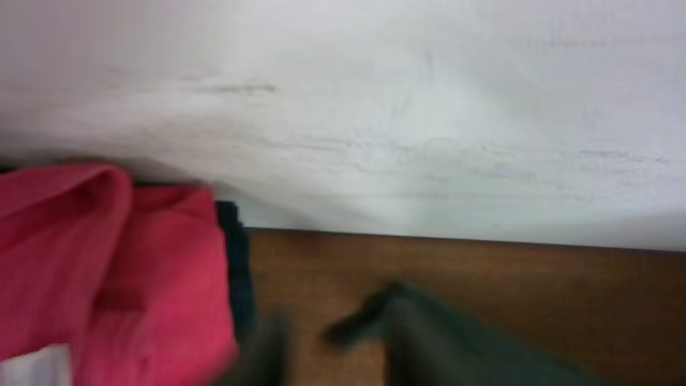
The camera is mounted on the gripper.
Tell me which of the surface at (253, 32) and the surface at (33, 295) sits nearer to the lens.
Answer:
the surface at (253, 32)
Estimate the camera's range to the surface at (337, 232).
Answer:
about 30.4 centimetres
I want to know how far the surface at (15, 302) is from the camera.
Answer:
about 14.0 centimetres
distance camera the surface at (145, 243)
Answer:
about 17.7 centimetres
